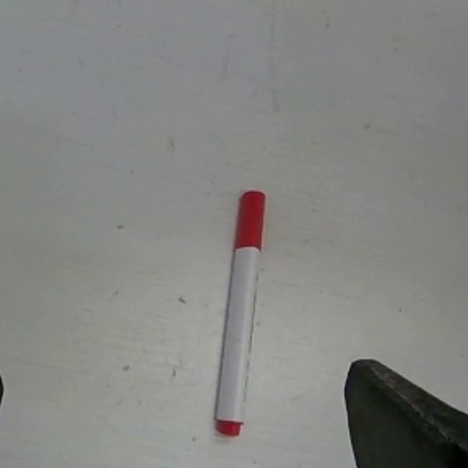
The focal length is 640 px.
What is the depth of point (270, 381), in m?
0.320
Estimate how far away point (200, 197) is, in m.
0.328
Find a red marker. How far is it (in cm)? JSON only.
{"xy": [254, 200], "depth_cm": 32.6}
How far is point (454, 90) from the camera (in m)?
0.372
